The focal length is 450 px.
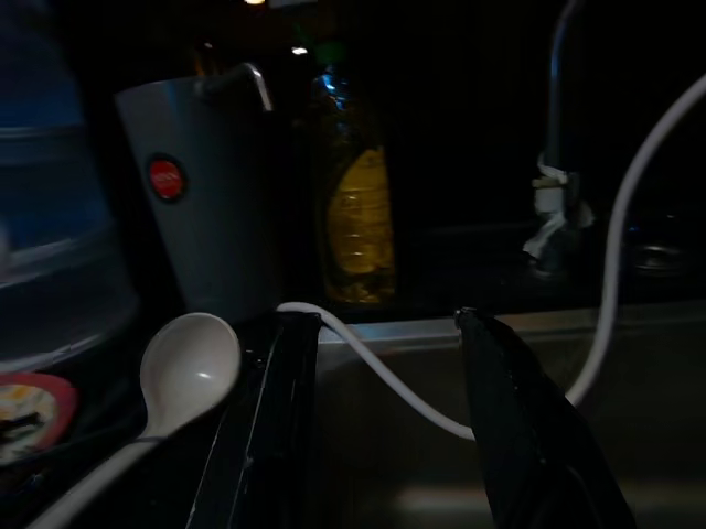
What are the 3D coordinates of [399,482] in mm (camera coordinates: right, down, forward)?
(44, 231, 445)

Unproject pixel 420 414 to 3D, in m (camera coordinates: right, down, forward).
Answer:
(0.062, 0.154, 0.423)

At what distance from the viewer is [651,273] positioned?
1.403 feet

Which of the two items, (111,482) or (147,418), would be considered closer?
(111,482)

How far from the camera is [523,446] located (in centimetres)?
6.9

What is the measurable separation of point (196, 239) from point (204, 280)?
0.042 m

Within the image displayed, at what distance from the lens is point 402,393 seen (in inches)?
16.09

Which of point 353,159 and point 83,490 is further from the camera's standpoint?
point 353,159

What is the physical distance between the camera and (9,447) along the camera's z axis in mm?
289

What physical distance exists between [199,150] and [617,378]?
0.432 metres

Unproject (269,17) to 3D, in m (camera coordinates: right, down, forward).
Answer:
(-0.089, -0.243, 0.455)

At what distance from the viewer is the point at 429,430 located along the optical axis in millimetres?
427

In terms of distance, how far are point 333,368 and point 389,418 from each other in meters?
0.074

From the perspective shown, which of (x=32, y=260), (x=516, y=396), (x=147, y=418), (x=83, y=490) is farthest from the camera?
(x=32, y=260)

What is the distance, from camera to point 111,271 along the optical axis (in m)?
0.463

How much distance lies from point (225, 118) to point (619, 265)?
0.375m

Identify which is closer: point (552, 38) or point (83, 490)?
point (83, 490)

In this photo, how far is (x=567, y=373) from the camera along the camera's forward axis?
0.418 meters

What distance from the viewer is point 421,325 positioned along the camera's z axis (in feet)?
1.439

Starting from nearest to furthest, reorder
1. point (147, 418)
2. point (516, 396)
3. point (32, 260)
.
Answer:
point (516, 396) < point (147, 418) < point (32, 260)

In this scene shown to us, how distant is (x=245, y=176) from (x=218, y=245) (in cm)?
7.0

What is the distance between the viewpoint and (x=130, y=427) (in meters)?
0.296

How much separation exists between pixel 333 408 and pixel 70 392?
0.689 feet
